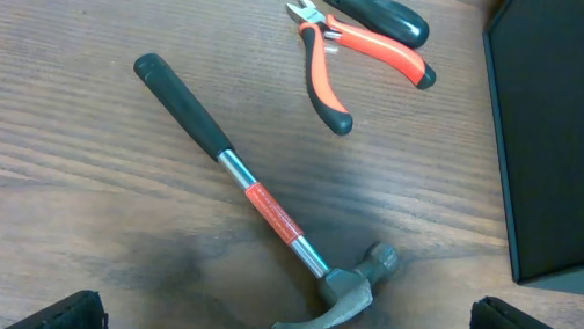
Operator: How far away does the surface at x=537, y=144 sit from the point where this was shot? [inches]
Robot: 7.5 in
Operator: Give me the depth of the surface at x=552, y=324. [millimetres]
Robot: 179 mm
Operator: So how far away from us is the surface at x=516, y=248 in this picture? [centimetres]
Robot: 19.3 cm
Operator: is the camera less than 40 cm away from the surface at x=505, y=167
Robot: yes
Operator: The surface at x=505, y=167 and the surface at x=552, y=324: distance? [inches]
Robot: 3.3 in
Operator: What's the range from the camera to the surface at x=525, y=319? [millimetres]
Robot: 77 mm
